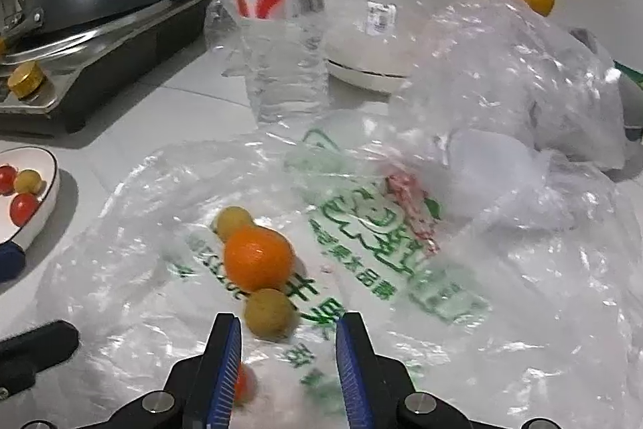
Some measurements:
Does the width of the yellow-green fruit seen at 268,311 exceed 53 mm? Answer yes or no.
No.
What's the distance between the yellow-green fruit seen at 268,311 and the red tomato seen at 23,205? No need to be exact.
219 mm.
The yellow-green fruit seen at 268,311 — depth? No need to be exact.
200 mm.
